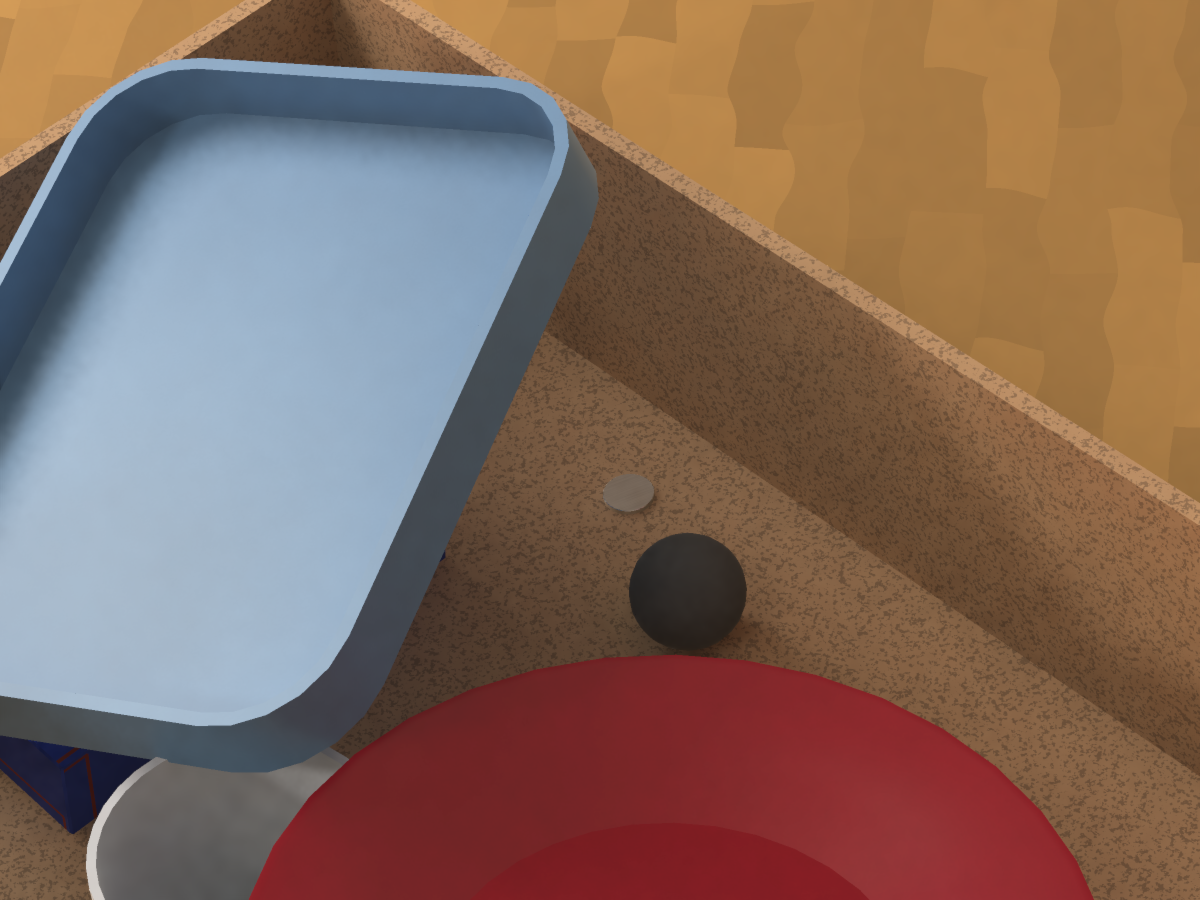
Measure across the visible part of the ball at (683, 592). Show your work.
Physical span ~ 3.9 cm
Endpoints: (629, 592), (746, 592)
Span in the image = 746 - 629 = 117 px
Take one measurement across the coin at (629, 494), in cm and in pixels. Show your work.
Physical span ~ 1.8 cm
Endpoints: (603, 494), (654, 494)
Span in the image = 654 - 603 = 51 px
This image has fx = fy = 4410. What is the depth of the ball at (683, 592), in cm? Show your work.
Distance from the camera = focal length * physical span / span in the image = 4410 * 3.9 / 117 = 147.0 cm
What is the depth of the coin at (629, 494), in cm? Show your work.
Distance from the camera = focal length * physical span / span in the image = 4410 * 1.8 / 51 = 155.6 cm
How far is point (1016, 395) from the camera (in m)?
1.41
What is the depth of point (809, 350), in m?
1.48
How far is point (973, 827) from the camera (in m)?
1.32
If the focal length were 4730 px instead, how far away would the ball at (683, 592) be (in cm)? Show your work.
Distance from the camera = focal length * physical span / span in the image = 4730 * 3.9 / 117 = 157.7 cm
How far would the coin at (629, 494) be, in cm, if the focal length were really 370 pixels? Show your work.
Distance from the camera = focal length * physical span / span in the image = 370 * 1.8 / 51 = 13.1 cm
